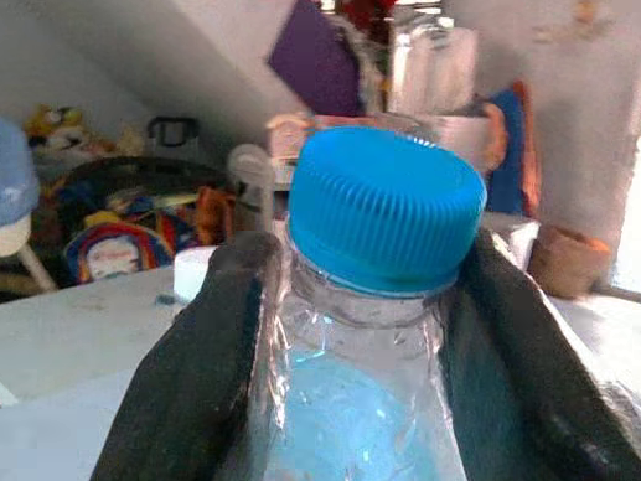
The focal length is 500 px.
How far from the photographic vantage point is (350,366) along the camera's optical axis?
0.091m

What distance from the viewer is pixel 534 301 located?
72 millimetres

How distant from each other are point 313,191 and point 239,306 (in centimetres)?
2.0

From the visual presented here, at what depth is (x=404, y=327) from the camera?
0.274 feet

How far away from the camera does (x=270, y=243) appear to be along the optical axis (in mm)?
87

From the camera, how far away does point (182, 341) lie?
0.065 metres

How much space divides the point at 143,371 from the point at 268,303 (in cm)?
1.9

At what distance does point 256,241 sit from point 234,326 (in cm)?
2.3

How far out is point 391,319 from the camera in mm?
81

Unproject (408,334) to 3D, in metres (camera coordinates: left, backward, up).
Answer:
(-0.015, -0.085, -0.016)

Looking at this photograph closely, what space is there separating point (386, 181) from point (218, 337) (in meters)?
0.032

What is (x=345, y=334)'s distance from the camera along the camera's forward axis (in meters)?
0.086

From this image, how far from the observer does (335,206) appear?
0.236ft

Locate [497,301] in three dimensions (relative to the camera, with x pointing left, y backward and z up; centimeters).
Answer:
(-2.5, -7.2, -0.9)

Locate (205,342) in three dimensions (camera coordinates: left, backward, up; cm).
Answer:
(1.5, -6.4, -1.3)

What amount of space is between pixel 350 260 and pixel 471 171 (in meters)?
0.027

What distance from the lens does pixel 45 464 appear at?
0.299m
